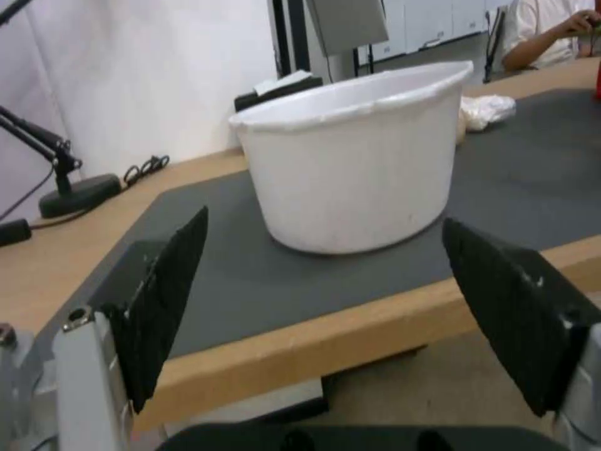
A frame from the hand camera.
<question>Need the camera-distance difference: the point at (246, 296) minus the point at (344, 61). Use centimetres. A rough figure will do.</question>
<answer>Around -248cm</answer>
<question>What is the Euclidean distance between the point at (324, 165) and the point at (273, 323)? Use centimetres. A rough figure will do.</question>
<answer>Around 9cm</answer>
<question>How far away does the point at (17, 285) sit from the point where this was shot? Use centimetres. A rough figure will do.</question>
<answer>Around 35cm</answer>
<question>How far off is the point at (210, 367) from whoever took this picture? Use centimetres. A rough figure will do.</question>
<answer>Around 20cm</answer>
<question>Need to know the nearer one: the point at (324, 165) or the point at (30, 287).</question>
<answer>The point at (324, 165)</answer>
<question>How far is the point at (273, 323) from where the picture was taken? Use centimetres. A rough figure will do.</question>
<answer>Around 21cm</answer>
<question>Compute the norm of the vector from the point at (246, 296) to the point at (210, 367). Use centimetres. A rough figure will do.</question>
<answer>Around 6cm</answer>
